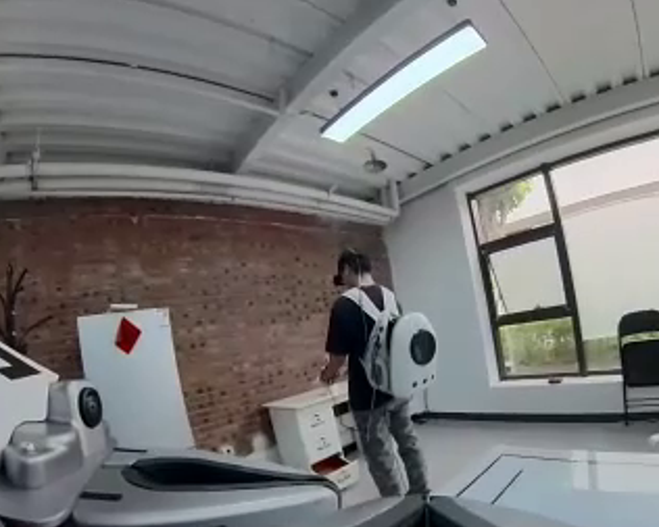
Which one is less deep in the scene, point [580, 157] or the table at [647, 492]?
Pretty sure it's the table at [647, 492].
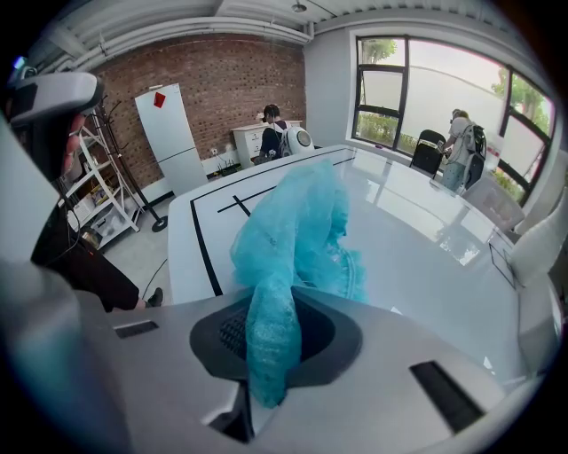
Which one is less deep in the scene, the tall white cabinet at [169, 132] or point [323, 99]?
Pretty sure it's the tall white cabinet at [169, 132].
